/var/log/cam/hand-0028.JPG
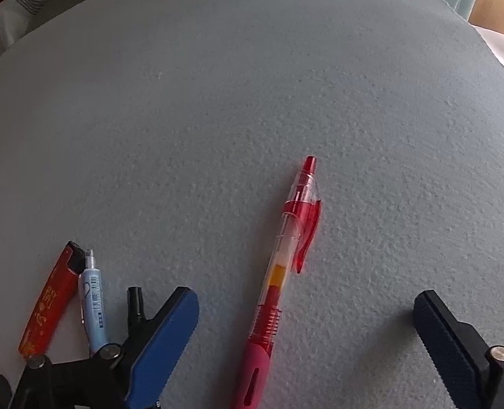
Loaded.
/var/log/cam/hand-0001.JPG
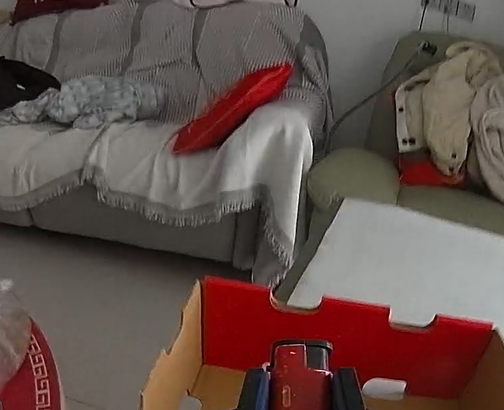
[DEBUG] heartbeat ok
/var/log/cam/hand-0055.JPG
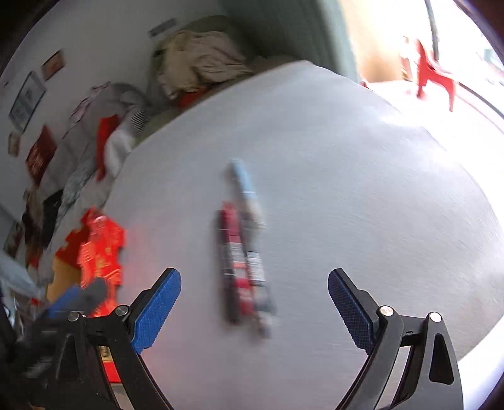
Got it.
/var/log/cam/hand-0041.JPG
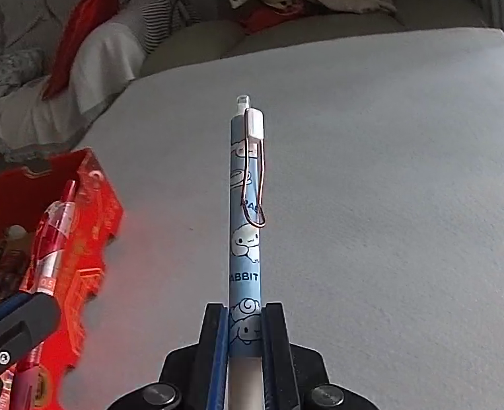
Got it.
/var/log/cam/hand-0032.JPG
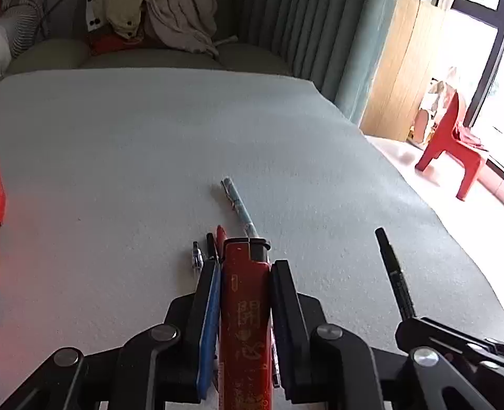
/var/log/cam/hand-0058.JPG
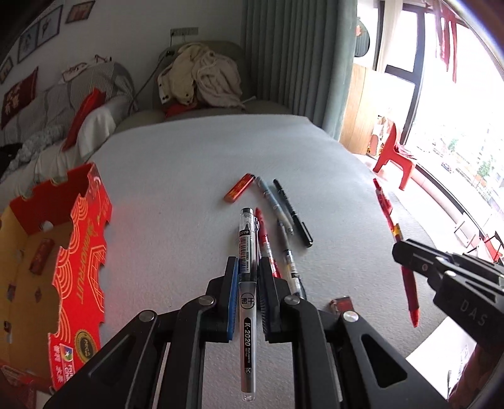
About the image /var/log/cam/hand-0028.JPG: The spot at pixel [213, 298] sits 12.0 cm from the camera.
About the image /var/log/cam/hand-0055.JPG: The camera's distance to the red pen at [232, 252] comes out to 20.7 cm.
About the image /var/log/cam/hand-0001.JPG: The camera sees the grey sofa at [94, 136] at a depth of 125.3 cm.
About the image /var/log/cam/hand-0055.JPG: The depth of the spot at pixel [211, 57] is 84.4 cm.
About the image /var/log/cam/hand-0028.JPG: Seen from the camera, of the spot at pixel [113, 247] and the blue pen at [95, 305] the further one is the spot at pixel [113, 247].
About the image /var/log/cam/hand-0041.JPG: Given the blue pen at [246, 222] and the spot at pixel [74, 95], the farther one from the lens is the spot at pixel [74, 95].
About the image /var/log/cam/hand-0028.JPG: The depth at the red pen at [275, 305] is 10.9 cm.
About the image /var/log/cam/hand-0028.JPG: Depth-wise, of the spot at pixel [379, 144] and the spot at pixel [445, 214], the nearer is the spot at pixel [445, 214].
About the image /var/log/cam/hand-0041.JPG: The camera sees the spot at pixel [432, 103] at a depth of 46.7 cm.
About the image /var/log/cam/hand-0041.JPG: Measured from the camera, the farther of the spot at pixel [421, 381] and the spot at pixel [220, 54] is the spot at pixel [220, 54].
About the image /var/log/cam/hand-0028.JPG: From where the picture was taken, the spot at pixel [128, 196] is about 14.8 cm away.
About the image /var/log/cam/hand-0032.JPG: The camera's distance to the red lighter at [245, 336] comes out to 10.7 cm.
